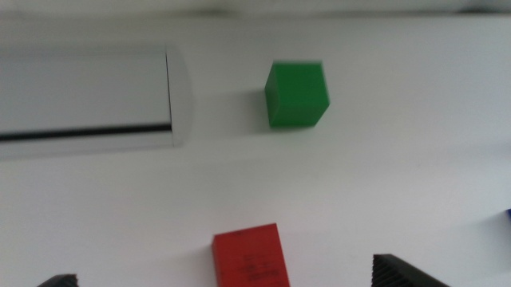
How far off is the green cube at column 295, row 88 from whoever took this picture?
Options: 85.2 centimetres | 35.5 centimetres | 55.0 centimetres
35.5 centimetres
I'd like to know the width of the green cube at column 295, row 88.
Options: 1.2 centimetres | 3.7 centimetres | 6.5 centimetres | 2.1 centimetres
6.5 centimetres
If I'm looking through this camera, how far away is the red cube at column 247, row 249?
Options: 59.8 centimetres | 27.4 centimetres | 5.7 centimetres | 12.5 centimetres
27.4 centimetres
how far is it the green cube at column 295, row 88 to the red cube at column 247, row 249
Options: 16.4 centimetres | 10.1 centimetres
16.4 centimetres
